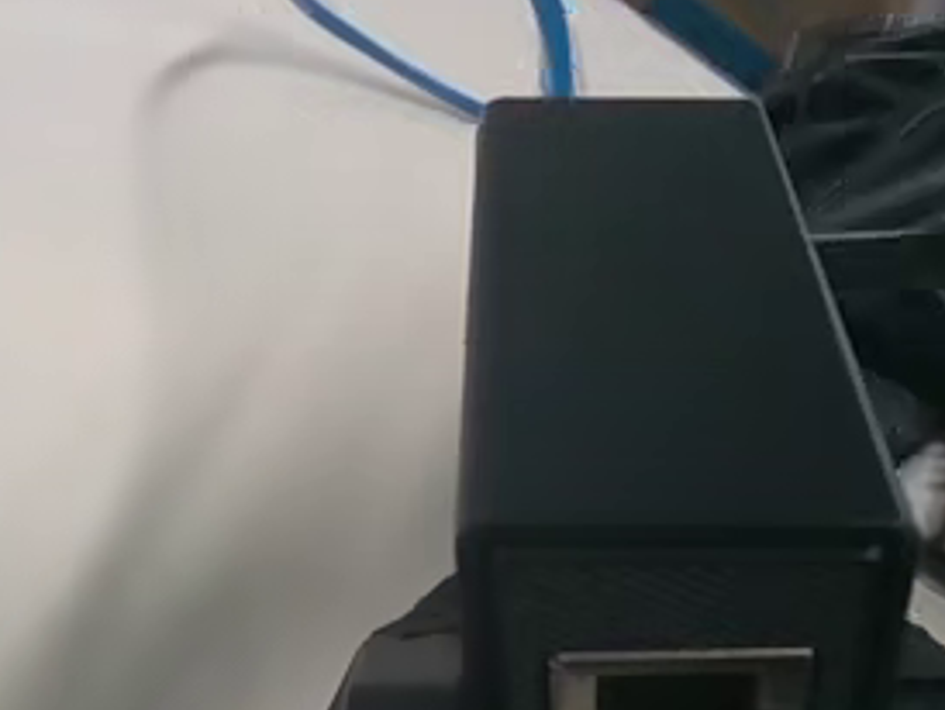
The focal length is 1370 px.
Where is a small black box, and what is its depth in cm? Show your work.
Location: (688, 546)
Endpoints: (467, 642), (894, 642)
Size in pixels = 894 - 467 = 427 px
Real size ≈ 2.1 cm
Distance from the camera = focal length · real size / size in pixels = 1370 · 2.1 / 427 = 6.7 cm
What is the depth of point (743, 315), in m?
0.077
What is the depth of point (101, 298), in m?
0.276
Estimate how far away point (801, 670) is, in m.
0.067
